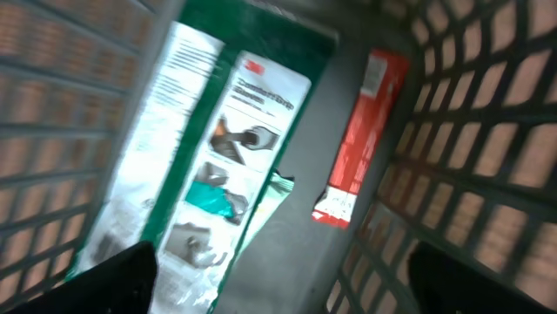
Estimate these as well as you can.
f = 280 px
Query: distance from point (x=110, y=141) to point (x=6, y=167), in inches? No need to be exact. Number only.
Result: 3
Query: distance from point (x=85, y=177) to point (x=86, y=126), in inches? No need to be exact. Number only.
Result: 2
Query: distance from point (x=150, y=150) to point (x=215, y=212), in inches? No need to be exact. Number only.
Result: 3
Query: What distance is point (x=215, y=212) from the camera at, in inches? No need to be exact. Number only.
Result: 9
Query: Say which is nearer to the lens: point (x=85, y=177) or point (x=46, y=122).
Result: point (x=46, y=122)
